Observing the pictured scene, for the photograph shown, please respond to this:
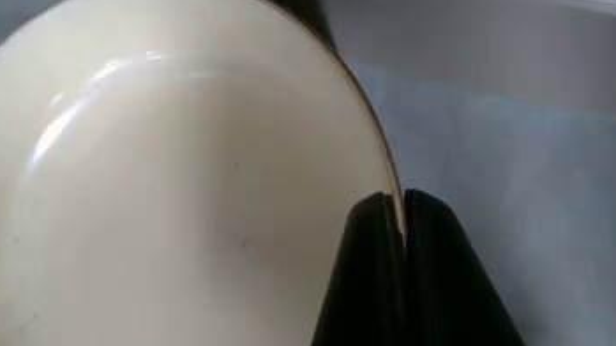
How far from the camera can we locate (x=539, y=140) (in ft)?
2.183

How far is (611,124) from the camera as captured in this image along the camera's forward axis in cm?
64.4

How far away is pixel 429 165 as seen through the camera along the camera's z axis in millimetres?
707

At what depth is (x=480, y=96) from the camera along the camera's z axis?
0.685m

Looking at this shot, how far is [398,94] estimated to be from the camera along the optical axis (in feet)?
2.314

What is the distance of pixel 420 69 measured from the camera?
0.703 m

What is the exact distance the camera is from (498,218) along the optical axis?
687 mm

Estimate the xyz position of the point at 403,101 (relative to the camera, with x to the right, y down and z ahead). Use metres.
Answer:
(0.118, -0.086, 0.704)

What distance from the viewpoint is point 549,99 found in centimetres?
66.3

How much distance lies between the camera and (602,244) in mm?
650
